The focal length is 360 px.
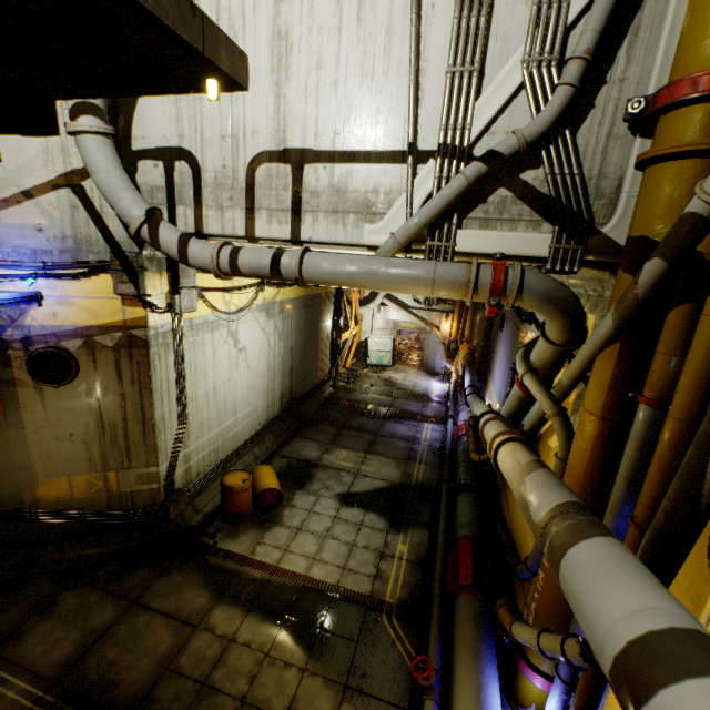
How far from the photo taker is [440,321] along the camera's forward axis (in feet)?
75.0

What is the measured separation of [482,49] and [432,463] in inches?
458

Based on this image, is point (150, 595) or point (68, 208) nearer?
point (68, 208)

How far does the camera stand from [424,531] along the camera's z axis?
967 cm

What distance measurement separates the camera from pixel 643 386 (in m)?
3.98

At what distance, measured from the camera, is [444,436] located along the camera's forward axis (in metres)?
15.1

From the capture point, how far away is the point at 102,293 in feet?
22.8

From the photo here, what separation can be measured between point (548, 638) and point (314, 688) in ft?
13.3

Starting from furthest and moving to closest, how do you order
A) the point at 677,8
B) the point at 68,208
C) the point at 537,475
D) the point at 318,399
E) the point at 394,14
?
the point at 318,399 > the point at 68,208 > the point at 394,14 > the point at 677,8 > the point at 537,475

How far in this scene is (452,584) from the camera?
24.8 feet

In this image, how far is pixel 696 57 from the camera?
3510mm

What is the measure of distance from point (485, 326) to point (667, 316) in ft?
58.5

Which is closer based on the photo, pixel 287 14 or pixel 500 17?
pixel 500 17

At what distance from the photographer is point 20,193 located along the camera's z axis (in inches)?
242

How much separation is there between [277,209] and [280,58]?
211 cm

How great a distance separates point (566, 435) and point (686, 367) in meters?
2.30

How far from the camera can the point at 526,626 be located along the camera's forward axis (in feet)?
16.2

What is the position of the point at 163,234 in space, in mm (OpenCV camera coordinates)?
(-3135, -1972, 5816)

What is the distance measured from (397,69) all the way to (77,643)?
1084cm

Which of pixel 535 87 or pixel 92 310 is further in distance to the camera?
pixel 92 310

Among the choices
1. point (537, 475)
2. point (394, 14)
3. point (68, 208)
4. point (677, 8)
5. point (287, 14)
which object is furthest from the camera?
point (68, 208)

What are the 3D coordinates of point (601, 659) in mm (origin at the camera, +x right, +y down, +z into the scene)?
(1156, 1426, 1662)

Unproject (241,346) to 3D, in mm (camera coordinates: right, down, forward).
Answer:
(-3448, -252, 10766)
